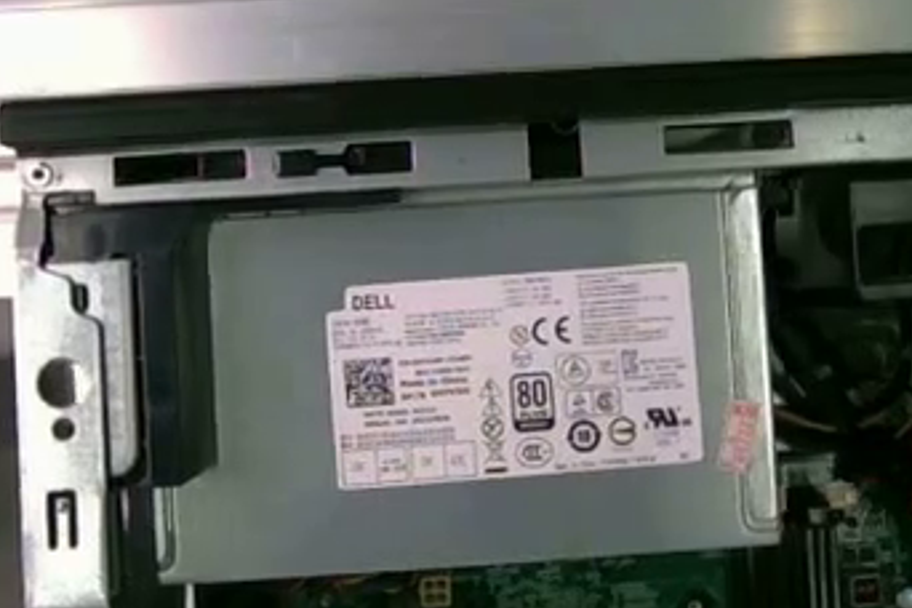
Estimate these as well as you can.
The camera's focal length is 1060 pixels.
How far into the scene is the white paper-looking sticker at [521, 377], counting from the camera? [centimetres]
22.2 centimetres
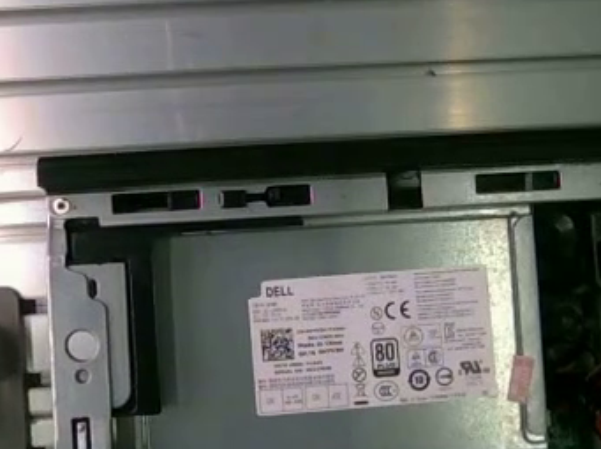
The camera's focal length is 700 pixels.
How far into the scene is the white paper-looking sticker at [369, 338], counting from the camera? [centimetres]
22.1 centimetres
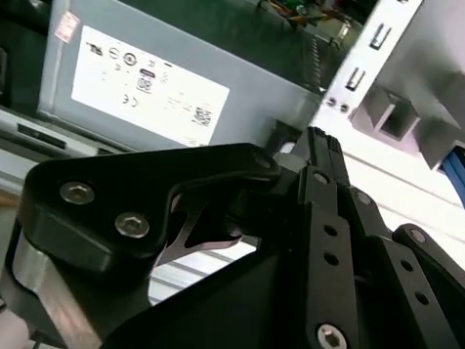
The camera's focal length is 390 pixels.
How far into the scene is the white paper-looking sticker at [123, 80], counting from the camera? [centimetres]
20.4 centimetres
